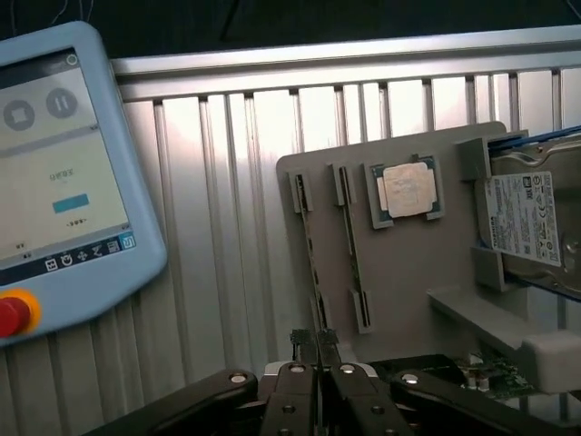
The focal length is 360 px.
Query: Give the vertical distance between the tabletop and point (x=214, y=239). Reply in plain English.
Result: Point (x=214, y=239) is 0.000 m above the tabletop.
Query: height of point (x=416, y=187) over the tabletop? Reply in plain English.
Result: Measured up from the tabletop, point (x=416, y=187) is at 0.022 m.
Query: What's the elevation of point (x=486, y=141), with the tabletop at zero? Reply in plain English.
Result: Measured up from the tabletop, point (x=486, y=141) is at 0.046 m.
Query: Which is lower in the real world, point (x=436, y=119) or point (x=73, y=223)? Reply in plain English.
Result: Of point (x=436, y=119) and point (x=73, y=223), point (x=436, y=119) is lower.
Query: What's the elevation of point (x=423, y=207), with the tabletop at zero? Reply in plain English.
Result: Point (x=423, y=207) is 0.021 m above the tabletop.
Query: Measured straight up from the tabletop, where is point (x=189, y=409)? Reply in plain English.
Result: Point (x=189, y=409) is 0.240 m above the tabletop.
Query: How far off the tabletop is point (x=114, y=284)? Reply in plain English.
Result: Measured up from the tabletop, point (x=114, y=284) is at 0.035 m.
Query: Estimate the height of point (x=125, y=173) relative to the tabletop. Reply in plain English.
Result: Point (x=125, y=173) is 0.033 m above the tabletop.
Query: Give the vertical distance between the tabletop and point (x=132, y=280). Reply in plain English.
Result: Measured up from the tabletop, point (x=132, y=280) is at 0.035 m.
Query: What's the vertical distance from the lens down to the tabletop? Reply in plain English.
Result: The camera is 0.322 m above the tabletop.
